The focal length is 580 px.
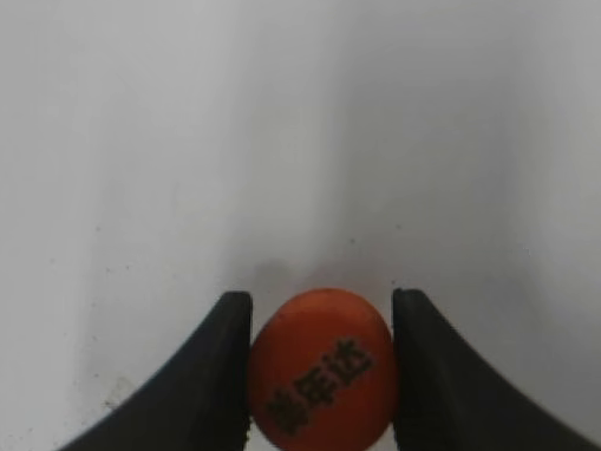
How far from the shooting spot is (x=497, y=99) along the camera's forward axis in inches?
5.65

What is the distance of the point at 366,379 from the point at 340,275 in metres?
0.041

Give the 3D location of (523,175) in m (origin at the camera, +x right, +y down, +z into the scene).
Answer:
(0.055, -0.012, 0.141)

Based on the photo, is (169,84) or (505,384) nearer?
(505,384)

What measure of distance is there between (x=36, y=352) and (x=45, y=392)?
0.40 inches

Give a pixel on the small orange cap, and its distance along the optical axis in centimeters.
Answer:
(321, 373), 10.7 centimeters

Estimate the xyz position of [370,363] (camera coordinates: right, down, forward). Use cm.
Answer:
(1.3, 2.5, 10.7)

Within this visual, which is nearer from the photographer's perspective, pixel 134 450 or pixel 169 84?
pixel 134 450

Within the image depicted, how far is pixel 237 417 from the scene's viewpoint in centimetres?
10.0

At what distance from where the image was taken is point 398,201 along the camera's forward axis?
0.474ft

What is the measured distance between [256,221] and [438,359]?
0.071m

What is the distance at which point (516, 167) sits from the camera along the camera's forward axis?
142 mm

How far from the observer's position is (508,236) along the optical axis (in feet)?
0.462

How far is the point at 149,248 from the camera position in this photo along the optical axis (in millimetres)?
150

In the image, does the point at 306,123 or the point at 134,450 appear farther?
the point at 306,123

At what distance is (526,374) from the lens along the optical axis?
0.138 meters

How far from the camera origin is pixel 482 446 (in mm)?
68

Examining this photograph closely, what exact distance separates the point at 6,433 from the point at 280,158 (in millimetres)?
97
